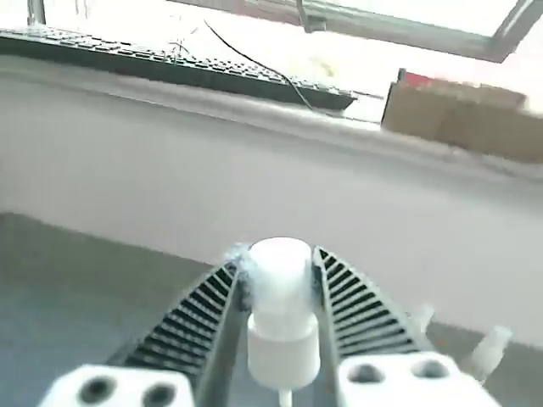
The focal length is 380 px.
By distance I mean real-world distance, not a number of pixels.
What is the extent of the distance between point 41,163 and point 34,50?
15.9 centimetres

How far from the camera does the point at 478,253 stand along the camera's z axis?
1.689ft

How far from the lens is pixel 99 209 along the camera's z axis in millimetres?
559

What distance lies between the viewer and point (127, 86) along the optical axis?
44.0 cm

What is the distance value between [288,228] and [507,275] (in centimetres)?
30.4

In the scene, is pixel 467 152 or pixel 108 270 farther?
pixel 108 270

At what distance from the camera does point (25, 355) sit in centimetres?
39.7

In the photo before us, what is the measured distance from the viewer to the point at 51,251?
0.54m

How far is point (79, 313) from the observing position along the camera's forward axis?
1.500 feet

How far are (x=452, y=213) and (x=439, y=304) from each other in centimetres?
15.6

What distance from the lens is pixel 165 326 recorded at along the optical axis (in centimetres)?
9.6

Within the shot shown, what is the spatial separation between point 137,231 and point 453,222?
1.443 feet

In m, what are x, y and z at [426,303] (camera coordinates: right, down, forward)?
(0.230, 0.147, 0.568)

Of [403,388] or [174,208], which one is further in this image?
[174,208]

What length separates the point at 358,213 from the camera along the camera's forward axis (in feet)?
1.68

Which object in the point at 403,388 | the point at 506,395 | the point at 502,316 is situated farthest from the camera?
the point at 502,316

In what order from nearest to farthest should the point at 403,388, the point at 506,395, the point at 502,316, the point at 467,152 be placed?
the point at 403,388 < the point at 467,152 < the point at 506,395 < the point at 502,316

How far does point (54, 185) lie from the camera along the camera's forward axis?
1.802ft

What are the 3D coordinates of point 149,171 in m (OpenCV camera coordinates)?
(-0.163, -0.043, 0.521)

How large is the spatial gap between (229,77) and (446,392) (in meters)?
0.40

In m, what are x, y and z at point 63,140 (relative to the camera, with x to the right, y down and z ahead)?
(-0.276, -0.084, 0.514)

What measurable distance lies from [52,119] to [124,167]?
0.11 meters

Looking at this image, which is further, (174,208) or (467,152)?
(174,208)
